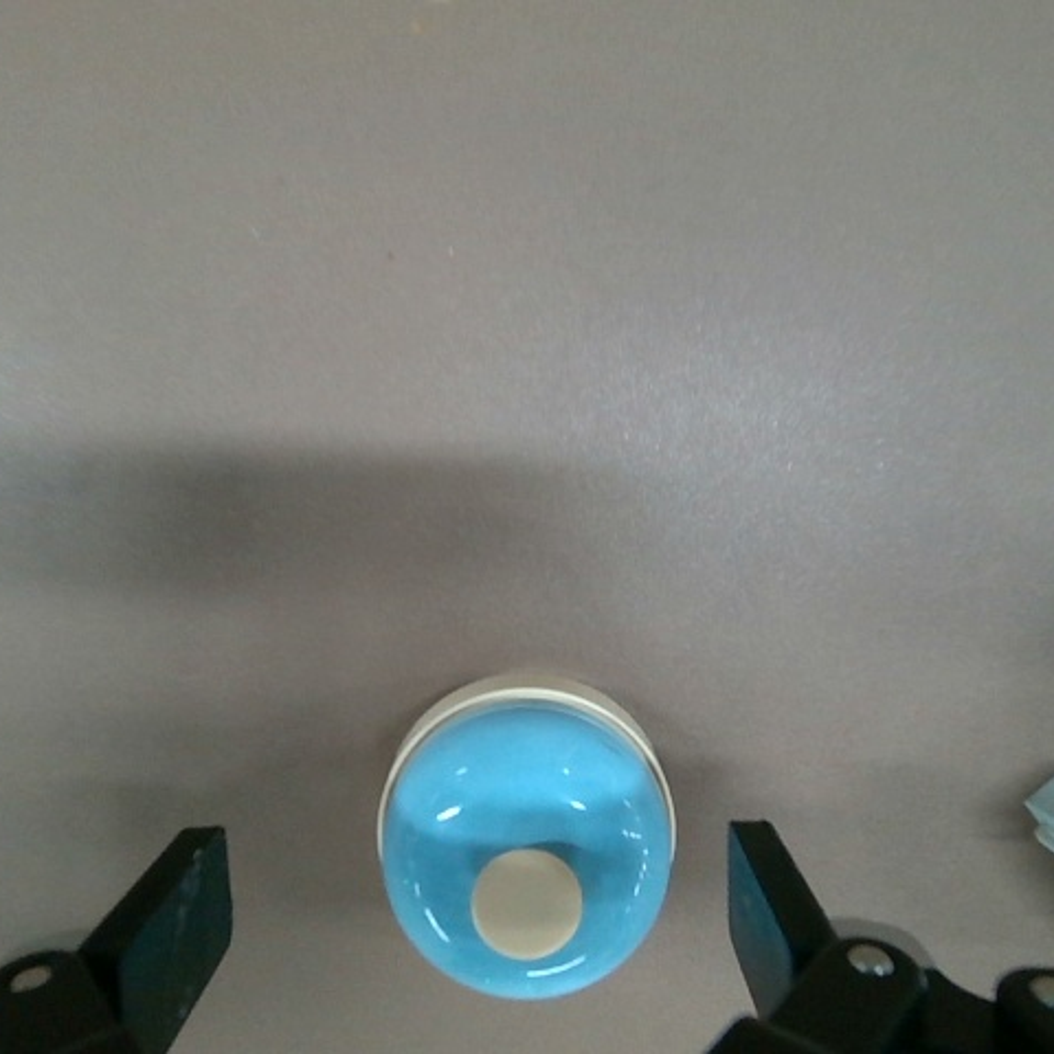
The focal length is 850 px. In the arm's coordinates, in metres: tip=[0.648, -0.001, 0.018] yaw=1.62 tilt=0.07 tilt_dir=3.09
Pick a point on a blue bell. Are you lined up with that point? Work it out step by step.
Blue bell: at (525, 870)
Going straight down, the gripper lands at: (478, 839)
Error right in the picture ≈ 0.009 m
Error up in the picture ≈ 0.001 m
Picture right, in the arm's axes = (cos(yaw), sin(yaw)) = (cos(1.62), sin(1.62)) = (-0.049, 0.999)
Picture up, in the arm's axes = (-sin(yaw), cos(yaw)) = (-0.999, -0.049)
Move = error right * picture right + error up * picture up = 0.009 * (-0.049, 0.999) + 0.001 * (-0.999, -0.049) = (-0.001, 0.009) m
Target = tip + move = (0.648, -0.001) + (-0.001, 0.009) = (0.647, 0.008) m
Distance to move = sqrt((-0.001)^2 + 0.009^2) = 0.009 m
Lined up (within 0.02 m)? 0.009 < 0.02, so yes
